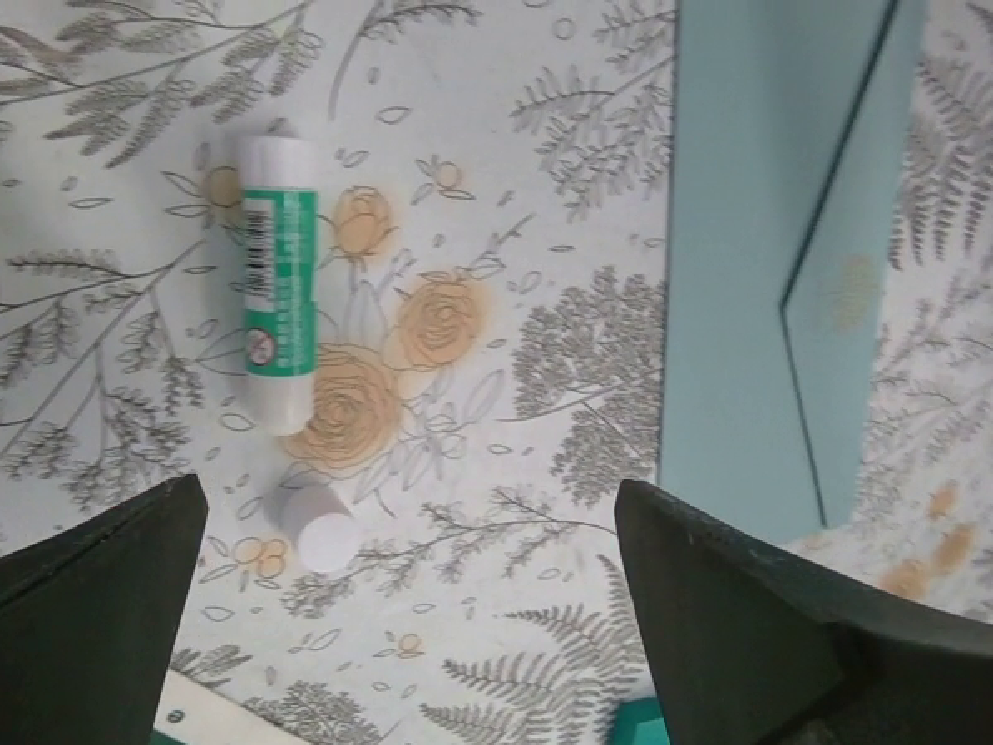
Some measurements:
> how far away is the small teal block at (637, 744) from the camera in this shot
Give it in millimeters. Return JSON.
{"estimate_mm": 303}
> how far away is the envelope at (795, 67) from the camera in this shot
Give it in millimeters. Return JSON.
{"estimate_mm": 244}
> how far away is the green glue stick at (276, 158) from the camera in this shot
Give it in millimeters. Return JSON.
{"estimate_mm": 173}
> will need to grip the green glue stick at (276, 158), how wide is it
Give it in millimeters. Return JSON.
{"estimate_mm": 17}
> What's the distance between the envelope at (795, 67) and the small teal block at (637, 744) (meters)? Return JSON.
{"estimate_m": 0.270}
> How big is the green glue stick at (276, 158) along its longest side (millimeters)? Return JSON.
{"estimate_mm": 77}
